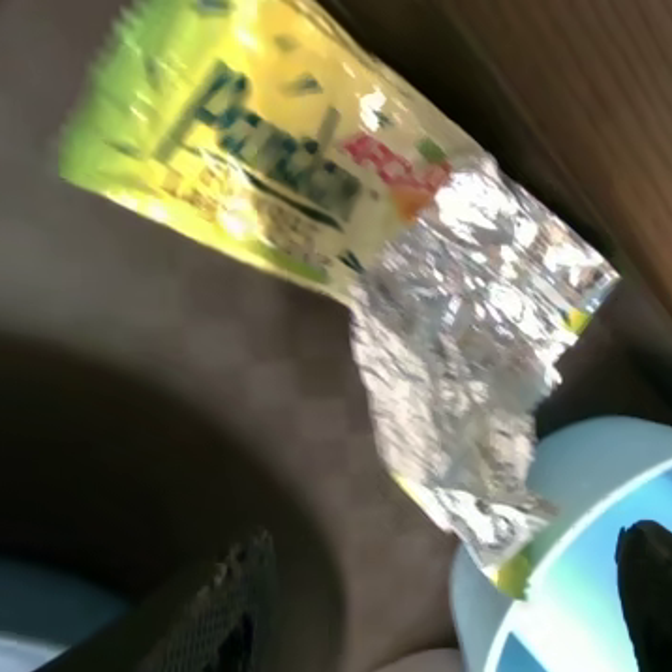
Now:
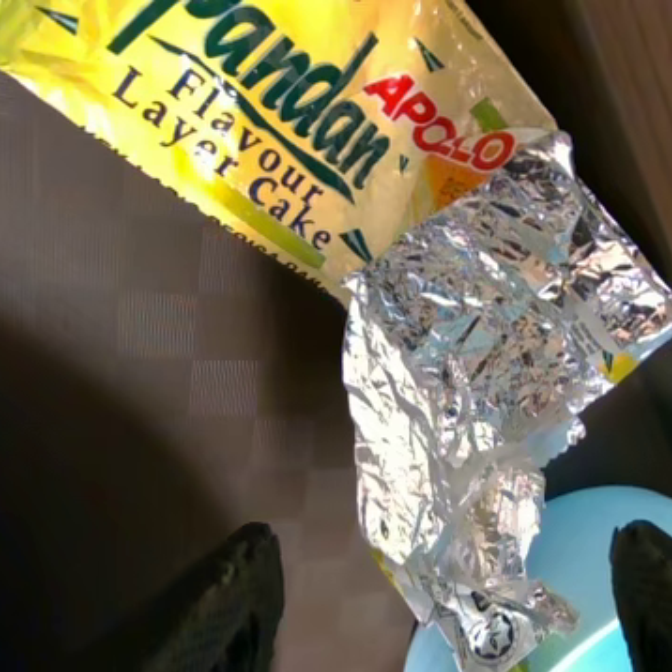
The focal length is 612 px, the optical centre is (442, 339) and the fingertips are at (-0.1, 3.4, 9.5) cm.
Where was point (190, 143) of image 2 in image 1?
[222, 214]
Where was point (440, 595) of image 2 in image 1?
[451, 506]
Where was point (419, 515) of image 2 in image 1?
[428, 451]
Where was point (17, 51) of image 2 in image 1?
[96, 173]
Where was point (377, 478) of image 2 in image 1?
[391, 428]
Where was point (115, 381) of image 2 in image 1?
[191, 393]
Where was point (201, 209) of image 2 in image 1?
[239, 258]
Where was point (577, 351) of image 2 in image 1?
[540, 314]
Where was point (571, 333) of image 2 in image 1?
[532, 299]
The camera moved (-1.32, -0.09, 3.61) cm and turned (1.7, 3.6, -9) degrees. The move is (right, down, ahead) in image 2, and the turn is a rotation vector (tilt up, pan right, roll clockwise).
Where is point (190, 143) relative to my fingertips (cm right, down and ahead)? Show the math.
Same point in image 1: (222, 214)
Lens distortion: small
With the camera's turn undone = (222, 214) rotated by (-1.7, -3.6, 9) degrees = (201, 194)
Parallax in y = 194 - 143 = 51 px
Pixels from centre = 194 - 339 = -145 px
Depth = (focal length * move down - pixels from centre * move ahead) / parallax = (612 * (-0.09) - (-145) * 3.61) / 51 = (-55.08 - (-523.45)) / 51 = 468.37 / 51 = 9.2 cm
Right of the camera = (x - centre x) * depth / focal length = (190 - 442) * 9.2 / 612 = -3.8 cm
Down from the camera = (y - centre y) * depth / focal length = (143 - 339) * 9.2 / 612 = -2.9 cm
Offset = (right, down, depth) - fingertips = (-3.8, -2.9, 9.2) - (-0.1, 3.4, 9.5) = (-3.7, -6.3, -0.3) cm
Would closing now pinch that exact spot? no
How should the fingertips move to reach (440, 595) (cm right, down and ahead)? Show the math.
Same point in image 1: (451, 506)
Lens distortion: small
With the camera's turn undone = (451, 506) rotated by (-1.7, -3.6, 9) degrees = (385, 522)
Parallax in y = 522 - 595 = -73 px
Pixels from centre = 522 - 339 = 183 px
Depth = (focal length * move down - pixels from centre * move ahead) / parallax = (612 * (-0.09) - 183 * 3.61) / (-73) = (-55.08 - 660.63) / (-73) = -715.71 / (-73) = 9.8 cm
Right of the camera = (x - centre x) * depth / focal length = (440 - 442) * 9.8 / 612 = 0.0 cm
Down from the camera = (y - centre y) * depth / focal length = (595 - 339) * 9.8 / 612 = 4.1 cm
Offset = (right, down, depth) - fingertips = (0.0, 4.1, 9.8) - (-0.1, 3.4, 9.5) = (0.1, 0.7, 0.3) cm
Would closing now pinch that exact spot? yes
